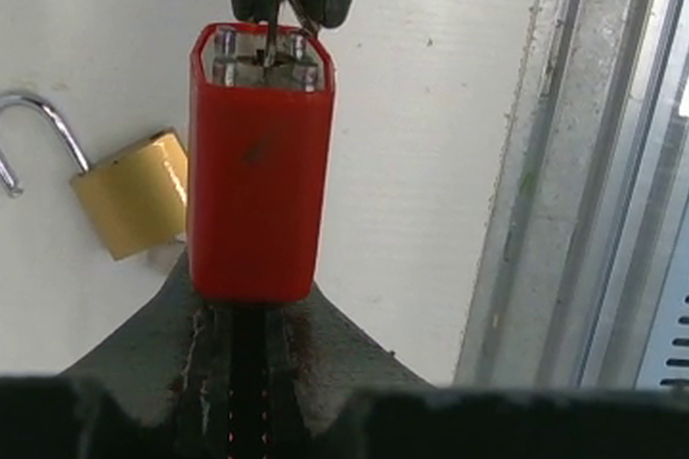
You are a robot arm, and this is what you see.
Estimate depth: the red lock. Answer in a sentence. It's about 9.4 cm away.
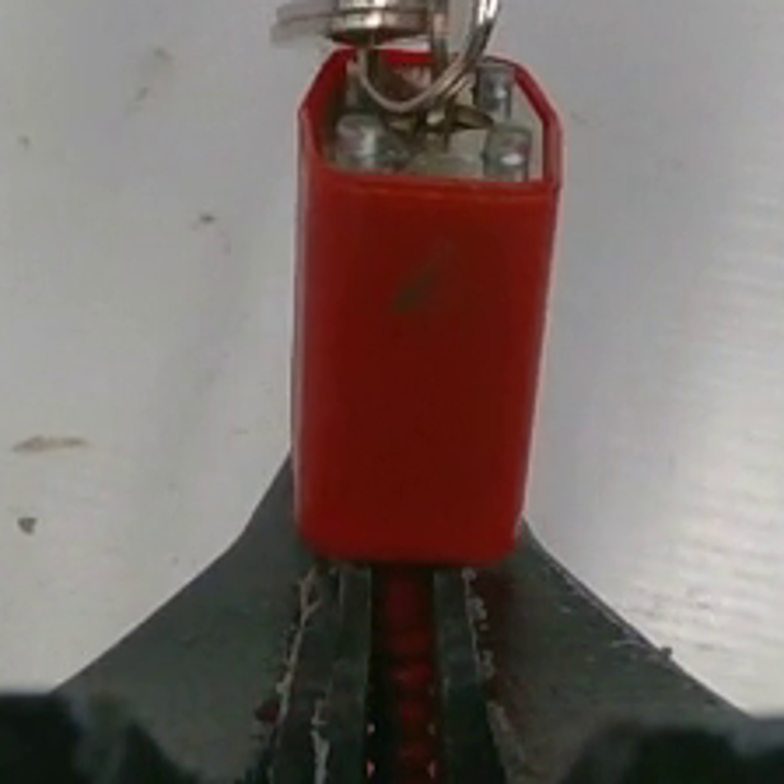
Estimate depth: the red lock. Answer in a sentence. It's about 9.0 cm away.
